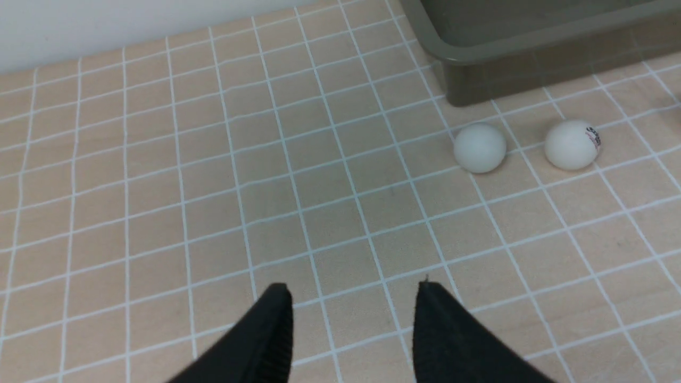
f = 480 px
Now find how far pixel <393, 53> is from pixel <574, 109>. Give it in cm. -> 17.4 cm
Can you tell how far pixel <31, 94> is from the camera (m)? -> 0.495 m
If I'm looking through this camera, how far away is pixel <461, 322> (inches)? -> 3.7 in
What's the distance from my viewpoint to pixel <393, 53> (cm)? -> 47.6 cm
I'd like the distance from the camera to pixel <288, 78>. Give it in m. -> 0.472 m
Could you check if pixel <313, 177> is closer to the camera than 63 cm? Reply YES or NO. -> YES
